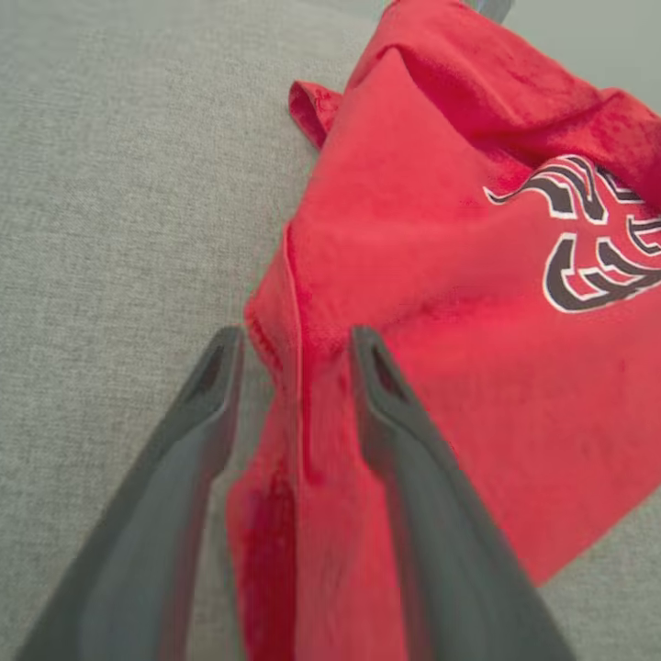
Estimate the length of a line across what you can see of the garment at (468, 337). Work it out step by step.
True span ≈ 16.3 cm
Endpoints: (319, 160), (620, 517)
Apparent span = √((620 − 319)² + (517 − 160)²) = 467 px
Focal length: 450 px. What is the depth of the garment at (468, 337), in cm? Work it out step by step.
Distance from the camera = focal length × true span / apparent span = 450 × 16.3 / 467 = 15.7 cm
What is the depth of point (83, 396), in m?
0.131
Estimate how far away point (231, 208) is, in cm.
17.8
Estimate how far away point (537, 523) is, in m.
0.142
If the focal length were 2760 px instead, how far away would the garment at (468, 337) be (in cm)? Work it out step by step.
Distance from the camera = focal length × true span / apparent span = 2760 × 16.3 / 467 = 96.3 cm
